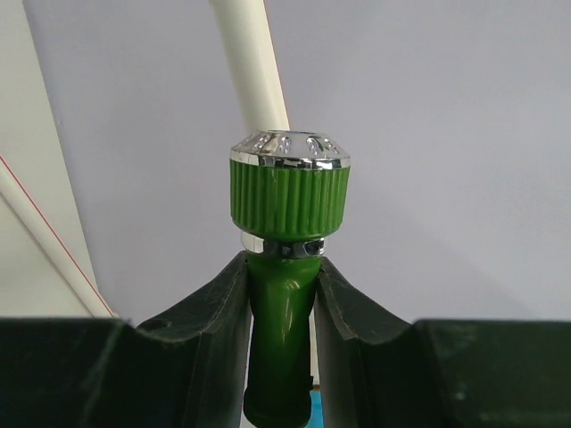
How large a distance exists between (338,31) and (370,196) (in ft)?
0.786

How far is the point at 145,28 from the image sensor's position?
0.517 meters

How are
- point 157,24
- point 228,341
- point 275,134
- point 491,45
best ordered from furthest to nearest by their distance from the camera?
point 157,24 → point 491,45 → point 275,134 → point 228,341

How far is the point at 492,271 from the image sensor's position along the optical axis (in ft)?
1.707

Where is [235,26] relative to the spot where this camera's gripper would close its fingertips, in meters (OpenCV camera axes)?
(-0.021, -0.103, 0.008)

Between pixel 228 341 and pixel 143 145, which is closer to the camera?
pixel 228 341

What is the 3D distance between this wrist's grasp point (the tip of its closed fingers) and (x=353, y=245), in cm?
40.3

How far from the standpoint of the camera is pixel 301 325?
109 millimetres

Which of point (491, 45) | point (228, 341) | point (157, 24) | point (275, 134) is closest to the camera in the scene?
point (228, 341)

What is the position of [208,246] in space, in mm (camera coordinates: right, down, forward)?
(-126, 53, 563)

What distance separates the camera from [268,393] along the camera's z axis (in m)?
0.109

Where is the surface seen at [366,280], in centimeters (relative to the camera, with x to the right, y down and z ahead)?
(12.4, 10.4, 54.4)

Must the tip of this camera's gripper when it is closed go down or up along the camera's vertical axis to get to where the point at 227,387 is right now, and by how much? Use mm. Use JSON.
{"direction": "down", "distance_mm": 22}

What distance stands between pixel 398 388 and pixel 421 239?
20.57 inches

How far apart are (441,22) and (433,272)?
1.169 ft

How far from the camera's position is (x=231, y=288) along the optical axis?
96 millimetres

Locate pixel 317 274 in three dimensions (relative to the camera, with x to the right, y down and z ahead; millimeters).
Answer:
(10, 19, 112)

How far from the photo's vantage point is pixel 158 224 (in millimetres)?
566

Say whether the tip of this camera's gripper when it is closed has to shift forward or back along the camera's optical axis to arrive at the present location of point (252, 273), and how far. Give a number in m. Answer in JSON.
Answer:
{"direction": "back", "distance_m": 0.038}

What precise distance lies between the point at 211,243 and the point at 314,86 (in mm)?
290

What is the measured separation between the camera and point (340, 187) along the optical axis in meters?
0.103

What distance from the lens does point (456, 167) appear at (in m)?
0.503

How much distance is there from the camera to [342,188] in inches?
4.12

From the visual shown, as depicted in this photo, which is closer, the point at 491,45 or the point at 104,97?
the point at 491,45

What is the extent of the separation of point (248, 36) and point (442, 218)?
0.444 metres

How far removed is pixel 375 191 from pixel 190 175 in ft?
0.935

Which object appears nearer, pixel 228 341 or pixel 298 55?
pixel 228 341
